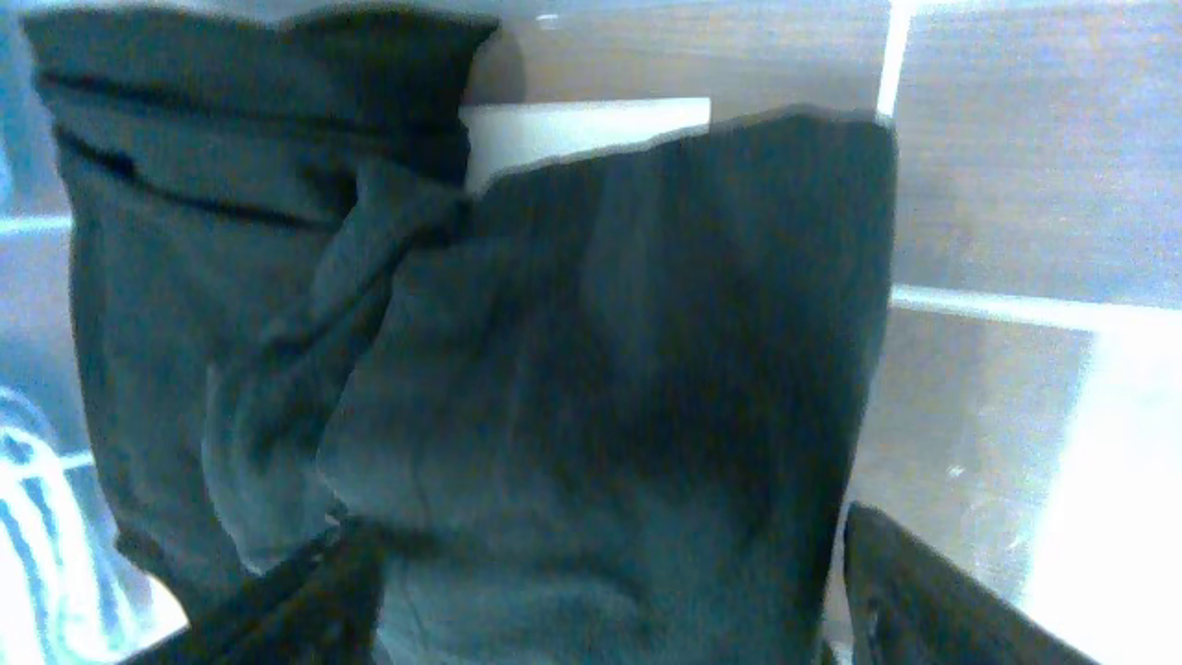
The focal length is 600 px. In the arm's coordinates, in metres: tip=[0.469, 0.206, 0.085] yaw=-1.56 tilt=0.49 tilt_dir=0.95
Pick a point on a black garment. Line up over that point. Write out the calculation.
Black garment: at (540, 372)
Spot straight below the gripper: (607, 524)
Offset right in the image ≈ -0.019 m
Offset up in the image ≈ 0.023 m
Image right, in the arm's axes = (cos(yaw), sin(yaw)) = (cos(-1.56), sin(-1.56)) = (0.011, -1.000)
Image up, in the arm's axes = (-sin(yaw), cos(yaw)) = (1.000, 0.011)
Move = offset right × image right + offset up × image up = -0.019 × (0.011, -1.000) + 0.023 × (1.000, 0.011) = (0.023, 0.019) m
New position = tip + move = (0.469, 0.206) + (0.023, 0.019) = (0.492, 0.225) m
Distance to move = √(0.023² + 0.019²) = 0.030 m
Already lined up (within 0.02 m)? 0.030 ≥ 0.02, so no
